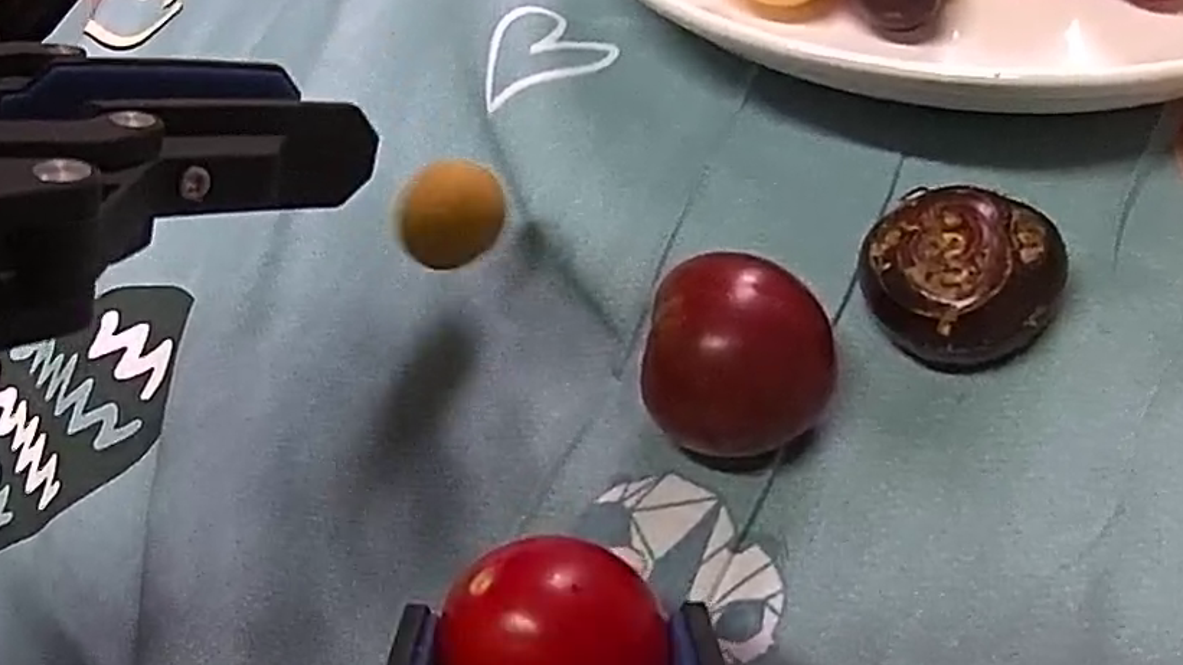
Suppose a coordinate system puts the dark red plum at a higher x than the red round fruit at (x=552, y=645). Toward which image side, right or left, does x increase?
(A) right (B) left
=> A
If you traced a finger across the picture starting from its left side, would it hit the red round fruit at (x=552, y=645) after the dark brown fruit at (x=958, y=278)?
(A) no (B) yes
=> A
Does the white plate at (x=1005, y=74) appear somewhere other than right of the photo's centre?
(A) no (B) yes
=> A
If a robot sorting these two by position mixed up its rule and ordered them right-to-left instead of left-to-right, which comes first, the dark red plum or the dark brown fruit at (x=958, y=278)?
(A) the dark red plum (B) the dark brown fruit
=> B
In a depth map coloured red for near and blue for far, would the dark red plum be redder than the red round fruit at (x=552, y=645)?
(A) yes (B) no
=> B
